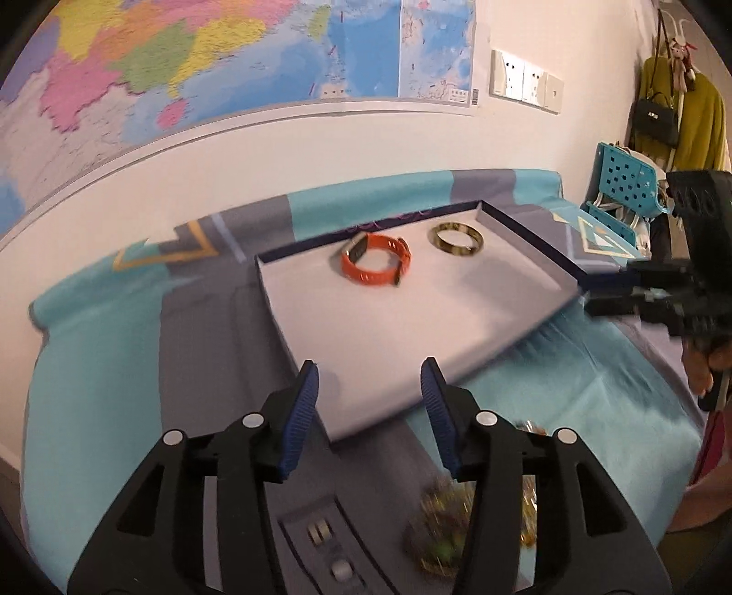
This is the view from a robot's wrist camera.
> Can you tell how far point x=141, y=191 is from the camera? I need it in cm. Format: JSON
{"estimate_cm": 22.7}
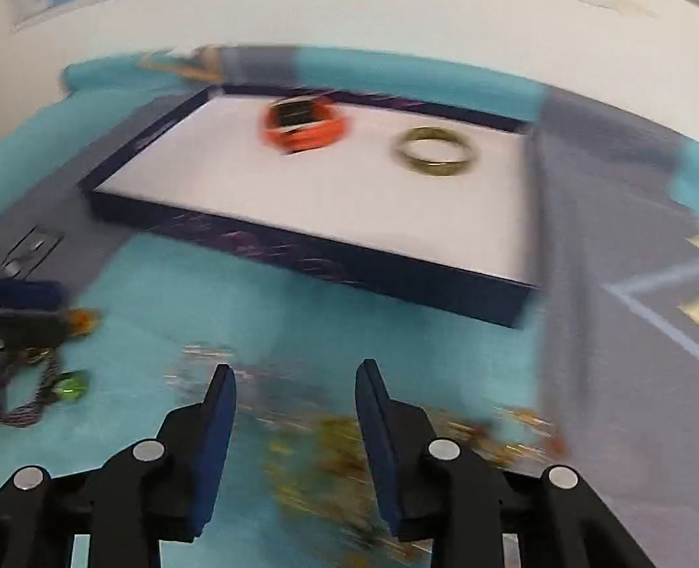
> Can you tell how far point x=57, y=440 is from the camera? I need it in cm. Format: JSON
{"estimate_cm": 14.6}
